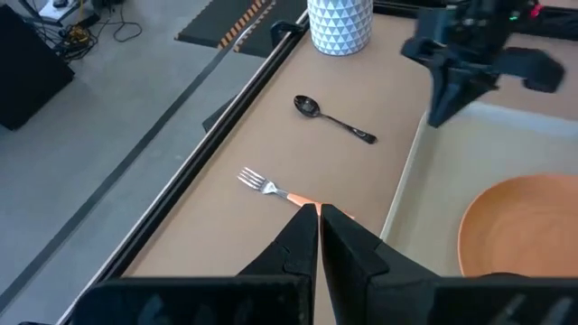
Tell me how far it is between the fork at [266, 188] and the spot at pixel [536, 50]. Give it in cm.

Approximately 38.5 centimetres.

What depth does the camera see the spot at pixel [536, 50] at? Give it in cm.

Approximately 27.5 centimetres.

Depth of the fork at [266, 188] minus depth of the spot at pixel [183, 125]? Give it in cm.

Approximately -156.7 centimetres.

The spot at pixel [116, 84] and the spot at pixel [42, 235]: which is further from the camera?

The spot at pixel [116, 84].

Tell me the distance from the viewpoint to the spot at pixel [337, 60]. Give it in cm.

Approximately 65.8 centimetres.

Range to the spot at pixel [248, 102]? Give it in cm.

Approximately 62.1 centimetres.

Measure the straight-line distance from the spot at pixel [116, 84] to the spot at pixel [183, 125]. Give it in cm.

Approximately 91.4 centimetres.

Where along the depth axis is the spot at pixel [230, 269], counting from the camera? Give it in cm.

Approximately 43.7 centimetres.

